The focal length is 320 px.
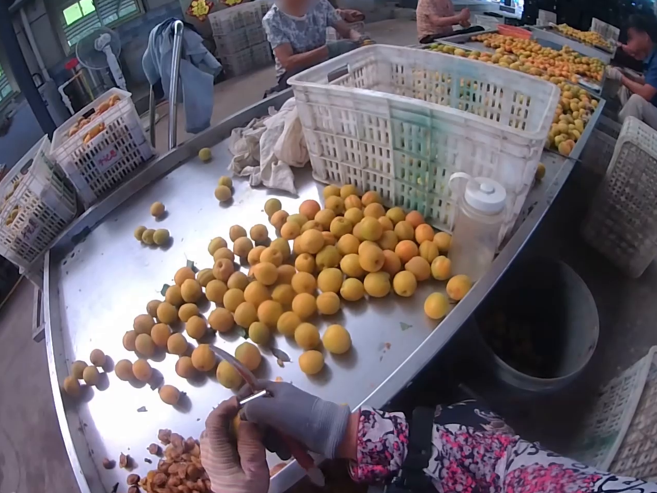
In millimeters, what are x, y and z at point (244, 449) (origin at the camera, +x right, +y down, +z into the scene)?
(-82, 191, 248)

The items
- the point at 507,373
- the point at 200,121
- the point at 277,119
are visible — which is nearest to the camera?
the point at 507,373

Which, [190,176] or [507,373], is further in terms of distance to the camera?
[190,176]

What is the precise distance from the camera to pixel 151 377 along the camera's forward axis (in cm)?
48.9

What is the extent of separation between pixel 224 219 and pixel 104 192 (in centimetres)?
58.0

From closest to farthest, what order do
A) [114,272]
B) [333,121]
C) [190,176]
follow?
[333,121]
[114,272]
[190,176]

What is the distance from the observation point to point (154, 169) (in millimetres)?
950

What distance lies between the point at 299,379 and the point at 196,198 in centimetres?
60.5

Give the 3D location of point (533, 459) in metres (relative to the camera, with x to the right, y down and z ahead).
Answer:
(0.193, 0.197, 0.199)

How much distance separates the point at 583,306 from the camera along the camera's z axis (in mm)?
495

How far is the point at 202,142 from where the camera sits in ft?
3.212

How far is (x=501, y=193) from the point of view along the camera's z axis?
419mm

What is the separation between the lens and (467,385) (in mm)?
601

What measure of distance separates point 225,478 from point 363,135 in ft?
1.987

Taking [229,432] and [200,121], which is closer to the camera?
[229,432]

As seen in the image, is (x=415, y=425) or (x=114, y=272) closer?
(x=415, y=425)

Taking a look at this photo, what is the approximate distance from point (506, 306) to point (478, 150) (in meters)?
0.434

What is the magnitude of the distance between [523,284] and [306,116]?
0.637 m

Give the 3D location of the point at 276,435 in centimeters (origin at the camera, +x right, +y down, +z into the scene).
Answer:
(-5.6, 19.6, 28.6)

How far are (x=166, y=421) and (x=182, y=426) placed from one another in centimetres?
3.7

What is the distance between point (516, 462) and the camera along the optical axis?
0.208 meters

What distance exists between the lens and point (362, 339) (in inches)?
19.98

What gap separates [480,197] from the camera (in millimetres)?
423
